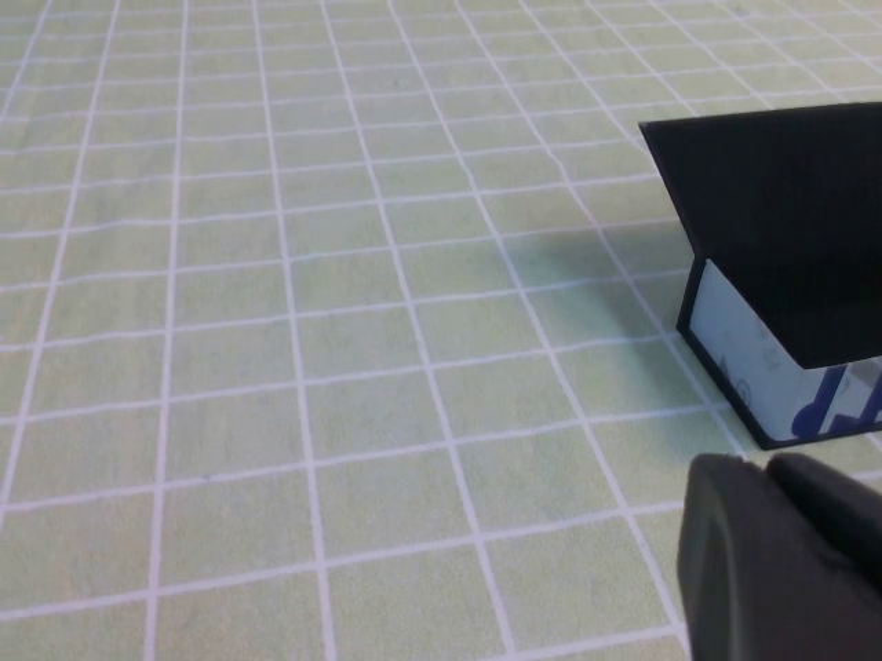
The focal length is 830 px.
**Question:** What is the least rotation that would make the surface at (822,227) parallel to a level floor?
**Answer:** 29 degrees

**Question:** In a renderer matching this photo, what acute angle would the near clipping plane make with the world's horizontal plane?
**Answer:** 50 degrees

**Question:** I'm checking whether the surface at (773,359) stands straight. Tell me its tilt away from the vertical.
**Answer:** 1 degree

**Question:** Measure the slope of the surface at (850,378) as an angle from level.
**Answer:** 89 degrees

